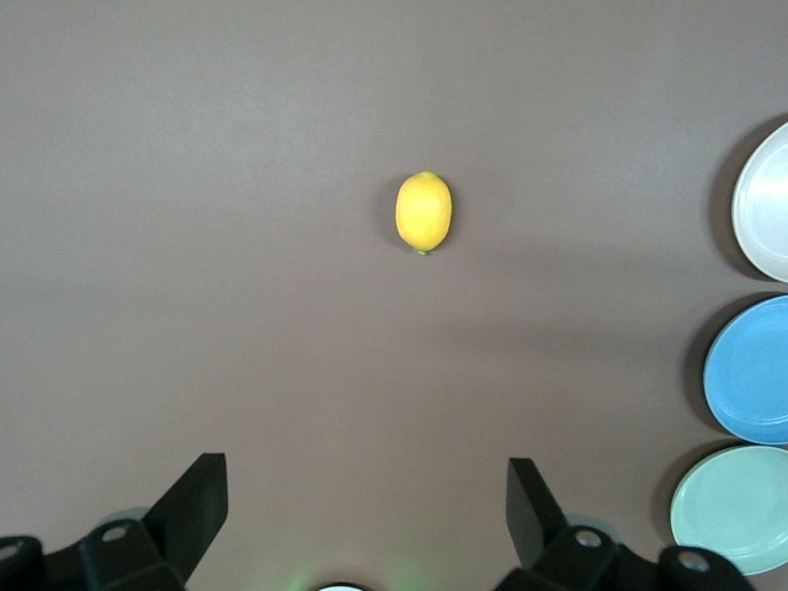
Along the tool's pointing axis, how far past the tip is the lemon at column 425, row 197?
About 36.3 cm.

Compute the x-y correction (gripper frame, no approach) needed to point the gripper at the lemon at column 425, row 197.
Right by 3.9 cm and up by 14.2 cm.

